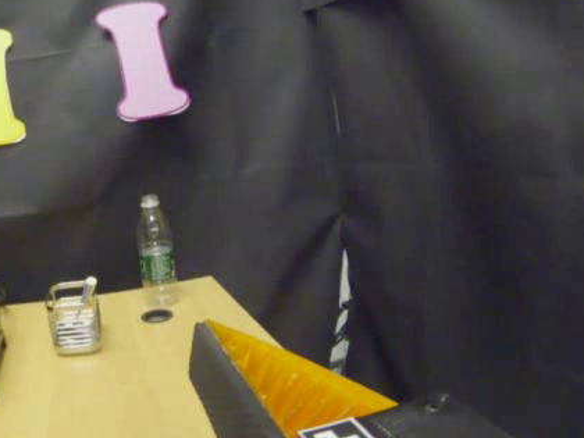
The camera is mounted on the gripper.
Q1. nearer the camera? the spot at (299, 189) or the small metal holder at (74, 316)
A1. small metal holder at (74, 316)

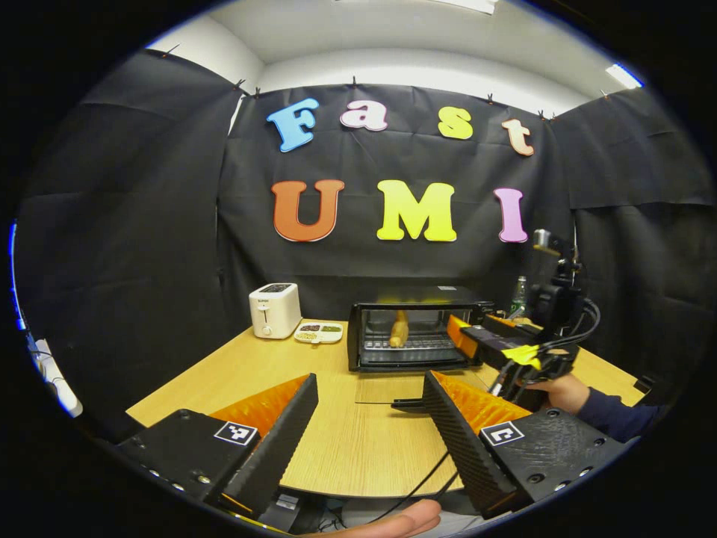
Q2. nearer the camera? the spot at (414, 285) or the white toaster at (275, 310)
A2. white toaster at (275, 310)

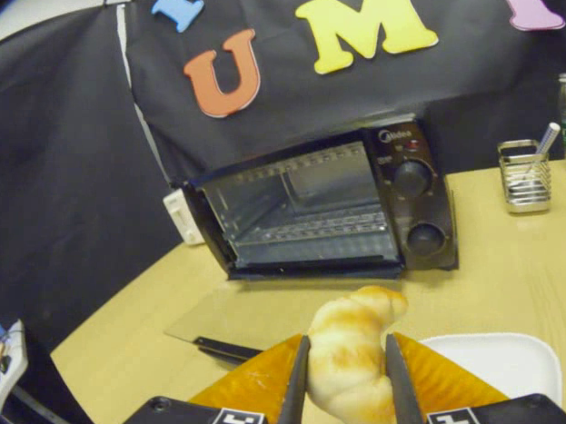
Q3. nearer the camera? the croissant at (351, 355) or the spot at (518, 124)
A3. croissant at (351, 355)

